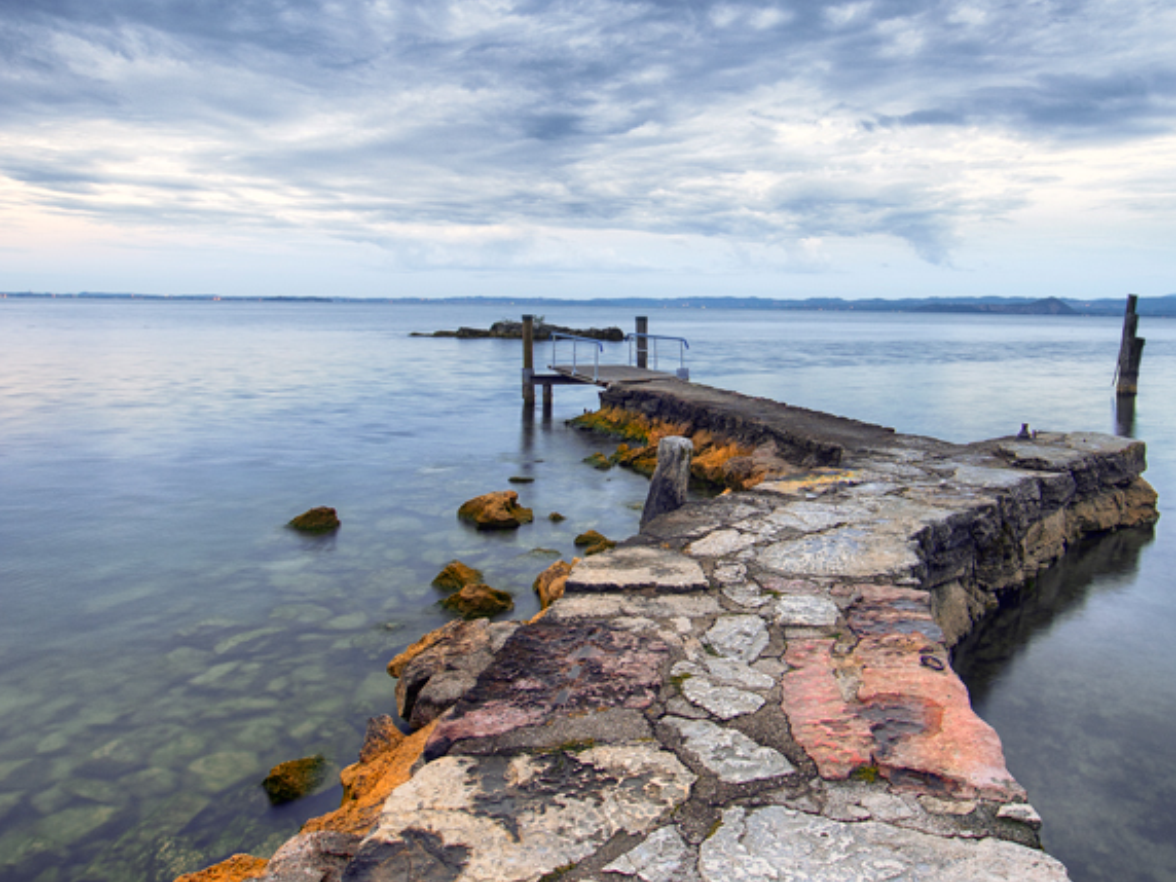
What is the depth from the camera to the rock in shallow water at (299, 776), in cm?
488.3
